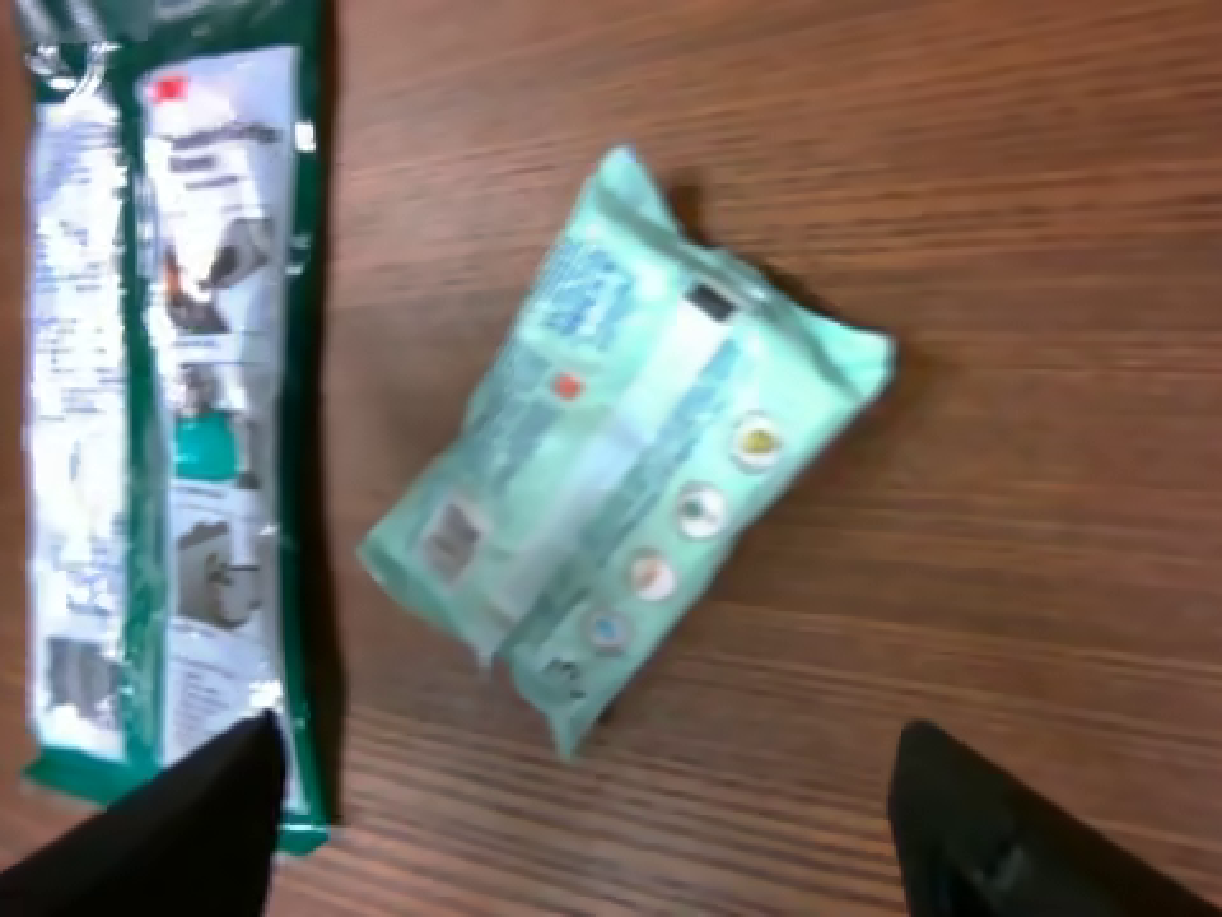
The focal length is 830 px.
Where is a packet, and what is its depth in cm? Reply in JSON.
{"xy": [673, 385], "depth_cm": 17.8}
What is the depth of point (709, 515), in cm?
17.6
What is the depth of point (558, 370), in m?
0.19
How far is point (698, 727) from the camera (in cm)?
20.9
